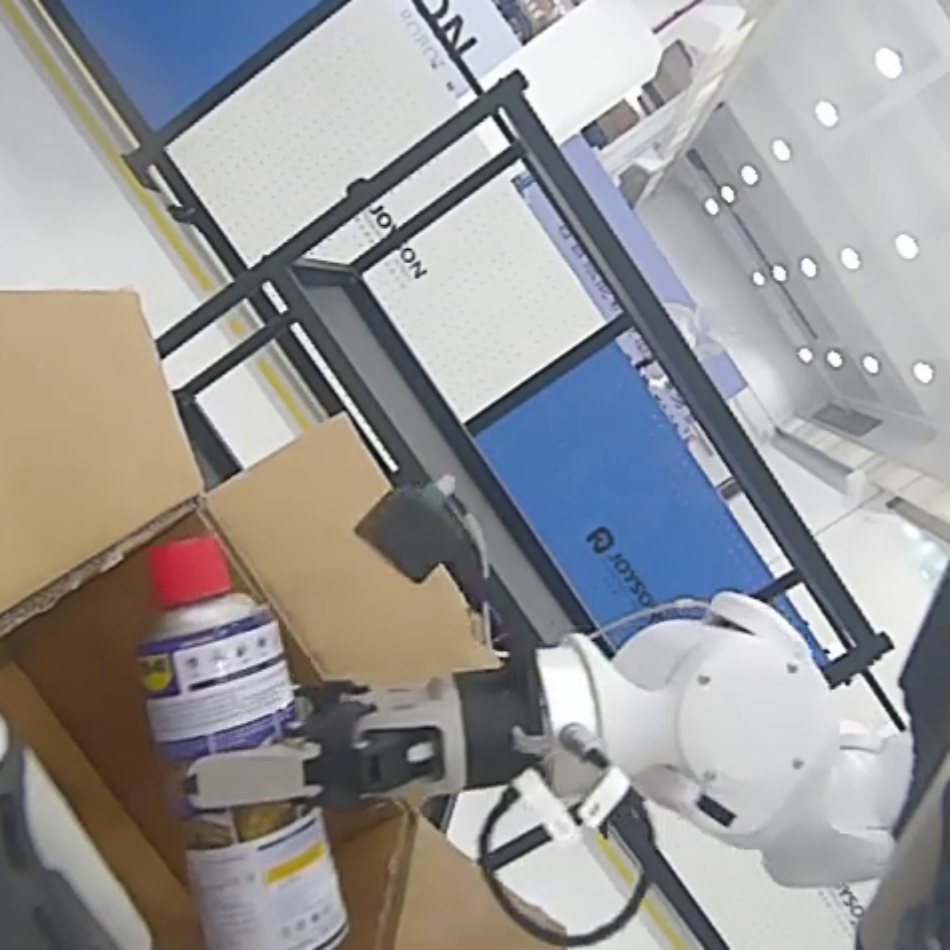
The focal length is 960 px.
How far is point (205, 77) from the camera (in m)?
3.124
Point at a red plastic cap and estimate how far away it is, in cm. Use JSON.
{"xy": [191, 572], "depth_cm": 40.6}
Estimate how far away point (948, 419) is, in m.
6.746
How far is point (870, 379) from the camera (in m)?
6.757
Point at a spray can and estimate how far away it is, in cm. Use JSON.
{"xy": [217, 682], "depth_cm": 39.9}
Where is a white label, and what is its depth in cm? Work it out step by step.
Location: (271, 902)
Opposite edges: (201, 920), (337, 880)
Size in pixels = √((337 - 201)² + (920 - 880)²) = 142 px
Physical size ≈ 5.8 cm
Distance from the camera = focal length × physical size / size in pixels = 960 × 5.8 / 142 = 39.2 cm
